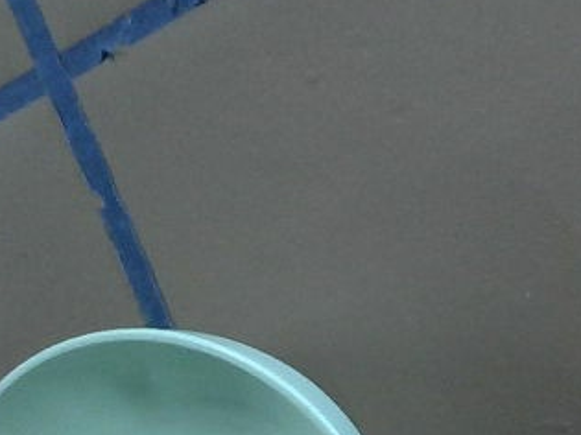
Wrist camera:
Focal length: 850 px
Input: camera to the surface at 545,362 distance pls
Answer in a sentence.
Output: The surface at 545,362 sits 241 mm from the camera.
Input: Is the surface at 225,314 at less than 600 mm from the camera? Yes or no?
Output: Yes
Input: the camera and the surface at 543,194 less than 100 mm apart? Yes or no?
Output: No
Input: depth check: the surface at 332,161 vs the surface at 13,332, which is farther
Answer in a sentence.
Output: Of the surface at 332,161 and the surface at 13,332, the one with the larger depth is the surface at 13,332.
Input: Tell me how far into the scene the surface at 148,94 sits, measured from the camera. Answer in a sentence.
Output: The estimated depth of the surface at 148,94 from the camera is 276 mm.
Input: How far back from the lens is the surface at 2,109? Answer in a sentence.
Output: The distance from the camera to the surface at 2,109 is 294 mm.
